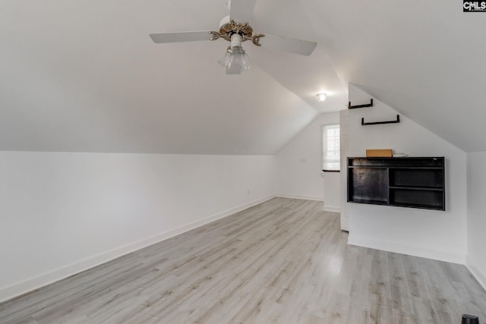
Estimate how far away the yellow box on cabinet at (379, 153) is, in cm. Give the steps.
Endpoints: (365, 153), (392, 153)
True size ≈ 35.7 cm
Size in the image = 392 − 365 = 27 px
Focal length ≈ 230 px
Distance = focal length × true size ÷ size in the image = 230 × 35.7 ÷ 27 = 304.1 cm
